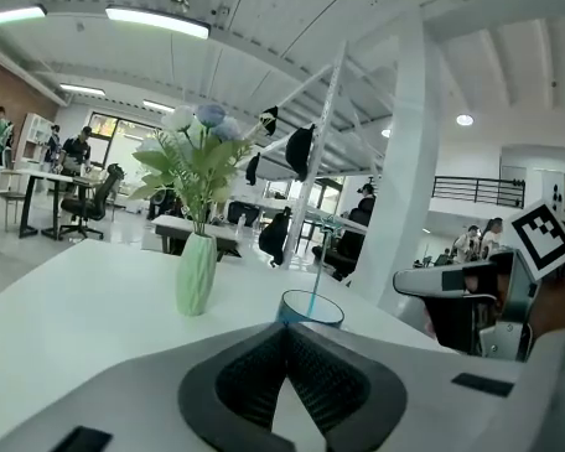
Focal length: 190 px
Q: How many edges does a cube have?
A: 12 edges
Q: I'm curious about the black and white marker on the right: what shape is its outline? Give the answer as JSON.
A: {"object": "black and white marker", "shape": "square"}
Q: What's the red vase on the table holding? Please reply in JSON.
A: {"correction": "the vase is light green, not red", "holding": "flowers with green leaves"}
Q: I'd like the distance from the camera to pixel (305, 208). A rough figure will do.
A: 85 cm
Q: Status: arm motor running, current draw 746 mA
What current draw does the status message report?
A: 746 mA
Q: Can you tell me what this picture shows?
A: A gripper reaches over a white table with a vase of flowers and a blue-rimmed cup, in a bright, open workspace with desks, chairs and people in the background.
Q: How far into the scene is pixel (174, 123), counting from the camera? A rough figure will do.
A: 20 cm
